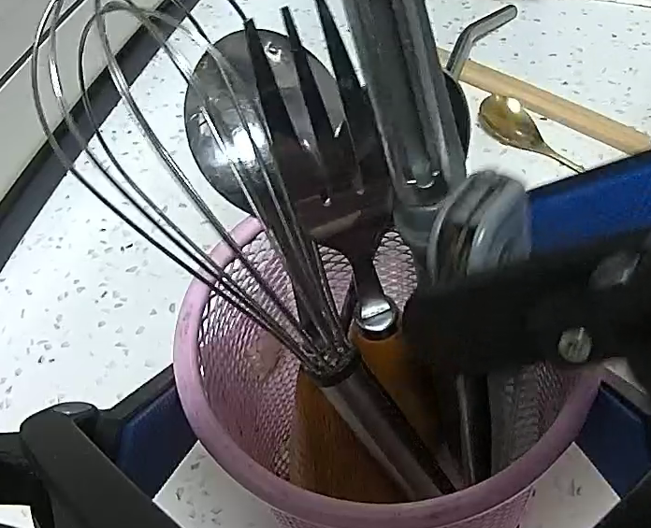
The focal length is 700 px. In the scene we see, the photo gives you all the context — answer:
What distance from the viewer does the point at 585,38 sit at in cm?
30.1

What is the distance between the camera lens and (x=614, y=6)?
0.975ft

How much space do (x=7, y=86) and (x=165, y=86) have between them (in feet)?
0.231

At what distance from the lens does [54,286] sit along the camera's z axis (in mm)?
215

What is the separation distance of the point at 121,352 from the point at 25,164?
119 mm

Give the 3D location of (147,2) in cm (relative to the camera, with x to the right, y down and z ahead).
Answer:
(-9.8, -13.7, 34.1)

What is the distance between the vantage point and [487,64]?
289 mm

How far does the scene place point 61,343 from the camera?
0.200m

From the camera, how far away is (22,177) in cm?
26.5

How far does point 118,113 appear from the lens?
27.9 centimetres

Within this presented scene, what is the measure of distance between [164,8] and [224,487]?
10.73 inches

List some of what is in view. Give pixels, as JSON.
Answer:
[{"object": "pink mesh utensil cup", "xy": [238, 378]}]

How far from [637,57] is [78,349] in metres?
0.267

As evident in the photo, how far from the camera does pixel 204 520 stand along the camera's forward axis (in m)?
0.158

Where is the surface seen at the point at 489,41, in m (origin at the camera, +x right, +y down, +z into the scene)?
(0.076, -0.103, 0.303)
